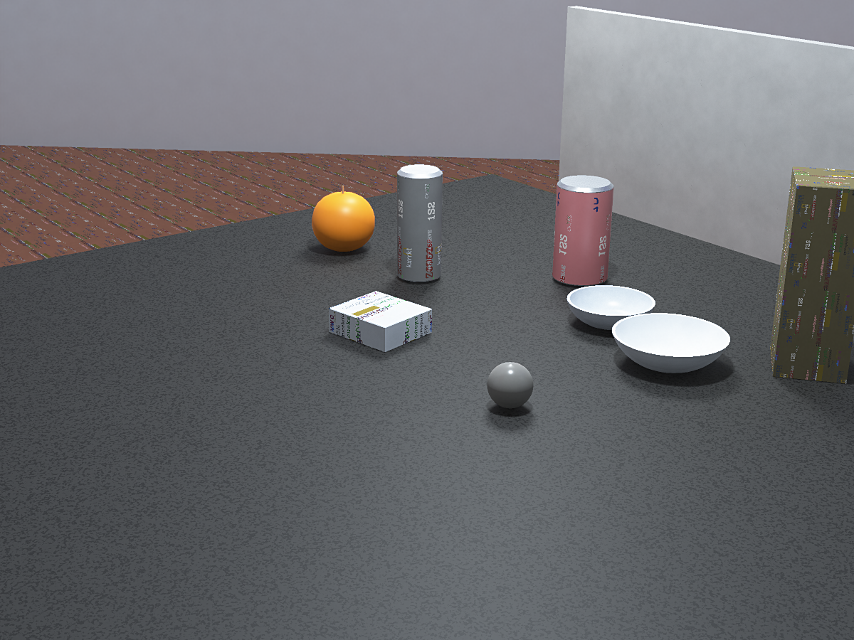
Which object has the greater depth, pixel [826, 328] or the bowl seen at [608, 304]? The bowl seen at [608, 304].
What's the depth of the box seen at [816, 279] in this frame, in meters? 1.15 m.
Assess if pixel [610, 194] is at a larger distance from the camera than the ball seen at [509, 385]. Yes.
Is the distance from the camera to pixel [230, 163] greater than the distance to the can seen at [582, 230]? Yes.
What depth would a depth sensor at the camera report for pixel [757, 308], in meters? 1.37 m.
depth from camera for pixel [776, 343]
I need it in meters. 1.18 m.
